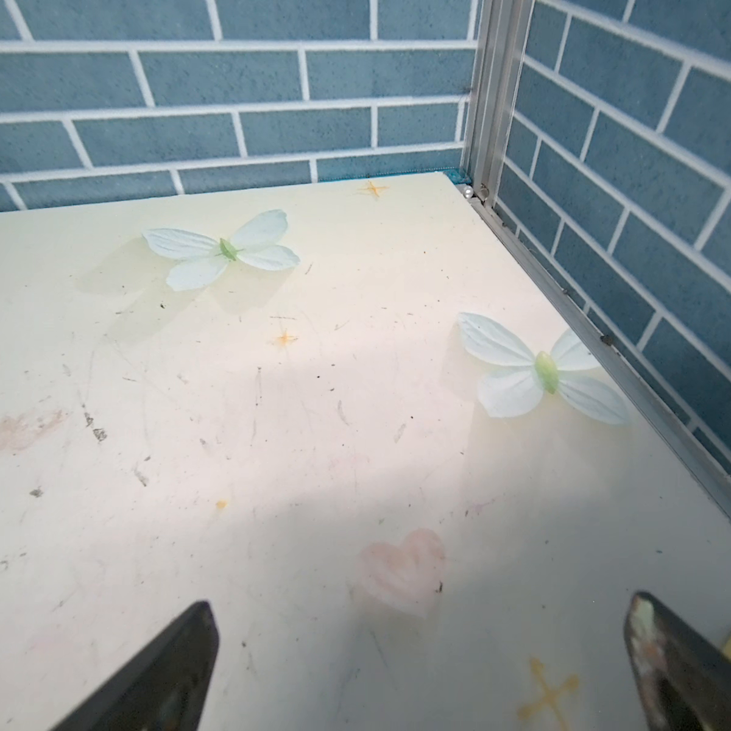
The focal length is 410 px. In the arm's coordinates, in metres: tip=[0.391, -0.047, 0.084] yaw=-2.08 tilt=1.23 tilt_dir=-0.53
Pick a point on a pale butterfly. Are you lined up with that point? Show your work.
Pale butterfly: pixel (512, 389)
Spot straight below the gripper: (395, 675)
Gap right in the picture ≈ 0.066 m
Gap up in the picture ≈ 0.136 m
Picture right, in the arm's axes = (cos(yaw), sin(yaw)) = (cos(-2.08), sin(-2.08)) = (-0.487, -0.873)
Picture up, in the arm's axes = (-sin(yaw), cos(yaw)) = (0.873, -0.487)
Move = gap right * picture right + gap up * picture up = 0.066 * (-0.487, -0.873) + 0.136 * (0.873, -0.487) = (0.087, -0.124) m
Target = tip + move = (0.391, -0.047) + (0.087, -0.124) = (0.478, -0.171) m
Length of the move = sqrt(0.087^2 + (-0.124)^2) = 0.151 m
Lined up (within 0.02 m)? 0.151 >= 0.02, so no
